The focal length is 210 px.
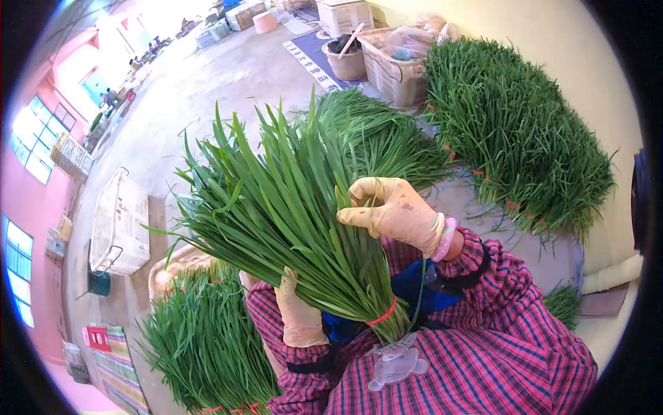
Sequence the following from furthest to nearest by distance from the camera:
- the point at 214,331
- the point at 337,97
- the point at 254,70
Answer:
the point at 254,70 → the point at 337,97 → the point at 214,331

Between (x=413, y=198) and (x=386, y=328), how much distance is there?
0.824ft

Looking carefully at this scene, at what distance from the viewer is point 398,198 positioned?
0.232 meters

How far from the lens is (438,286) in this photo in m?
0.271

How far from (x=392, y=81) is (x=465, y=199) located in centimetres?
68.0

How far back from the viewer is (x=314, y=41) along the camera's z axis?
64.87 inches

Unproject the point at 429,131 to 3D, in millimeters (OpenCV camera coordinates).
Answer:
(533, -364, 945)

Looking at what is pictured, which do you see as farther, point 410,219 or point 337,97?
point 337,97

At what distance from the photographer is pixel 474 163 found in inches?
28.53

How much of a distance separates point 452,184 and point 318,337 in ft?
2.813

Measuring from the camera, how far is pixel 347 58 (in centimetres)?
117.4

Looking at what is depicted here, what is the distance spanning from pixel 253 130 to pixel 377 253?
122.3 cm

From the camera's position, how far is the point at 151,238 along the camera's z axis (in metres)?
1.256

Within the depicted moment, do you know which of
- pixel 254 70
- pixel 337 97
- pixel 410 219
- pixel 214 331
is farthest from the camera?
pixel 254 70

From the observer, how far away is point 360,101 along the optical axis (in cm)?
94.9

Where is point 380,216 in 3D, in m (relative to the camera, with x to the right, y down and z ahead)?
(0.062, 0.016, 0.232)

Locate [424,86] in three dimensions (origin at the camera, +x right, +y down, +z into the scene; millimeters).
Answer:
(524, -609, 912)

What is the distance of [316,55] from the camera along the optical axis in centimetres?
145.5

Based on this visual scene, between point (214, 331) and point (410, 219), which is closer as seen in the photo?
point (410, 219)

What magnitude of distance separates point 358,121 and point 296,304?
0.796m

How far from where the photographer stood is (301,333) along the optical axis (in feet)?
0.932

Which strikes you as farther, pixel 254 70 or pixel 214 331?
pixel 254 70

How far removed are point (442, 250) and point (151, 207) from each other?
1789mm
